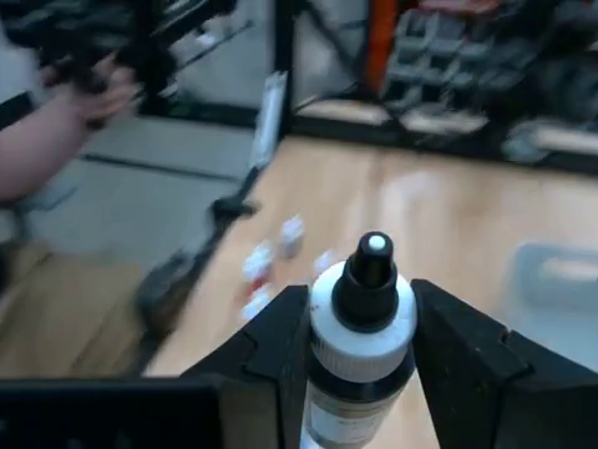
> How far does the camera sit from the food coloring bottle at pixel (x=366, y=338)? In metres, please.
About 0.09 metres
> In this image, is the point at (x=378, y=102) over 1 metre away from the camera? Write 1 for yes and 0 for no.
0
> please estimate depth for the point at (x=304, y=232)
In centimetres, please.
About 51 centimetres
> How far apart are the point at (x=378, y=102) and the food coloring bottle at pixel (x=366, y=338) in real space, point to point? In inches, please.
About 24 inches
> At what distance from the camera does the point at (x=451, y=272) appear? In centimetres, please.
About 46 centimetres
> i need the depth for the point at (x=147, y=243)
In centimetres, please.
About 167 centimetres
